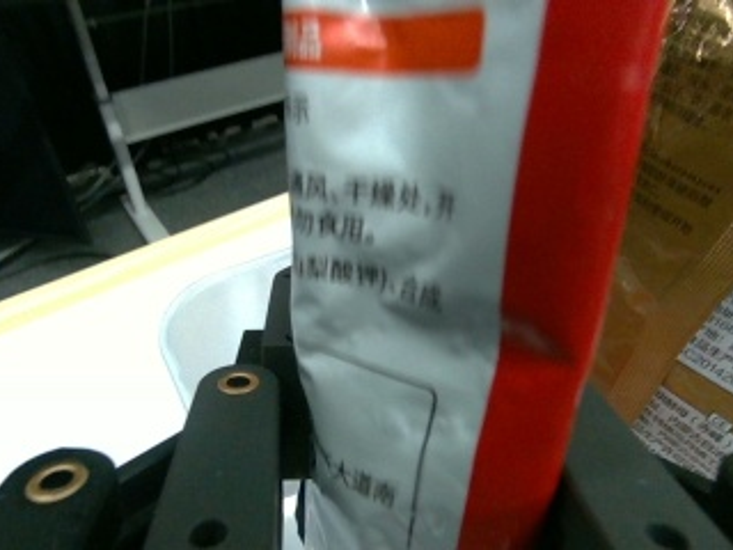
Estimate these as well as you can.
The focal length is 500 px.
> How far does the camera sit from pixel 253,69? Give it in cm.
157.9 centimeters.
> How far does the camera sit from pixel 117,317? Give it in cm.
27.5 centimeters.
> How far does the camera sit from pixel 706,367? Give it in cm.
11.4 centimeters.
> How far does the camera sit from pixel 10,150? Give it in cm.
110.9 centimeters.
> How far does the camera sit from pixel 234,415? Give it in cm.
6.9 centimeters.
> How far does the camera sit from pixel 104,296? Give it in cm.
29.1 centimeters.
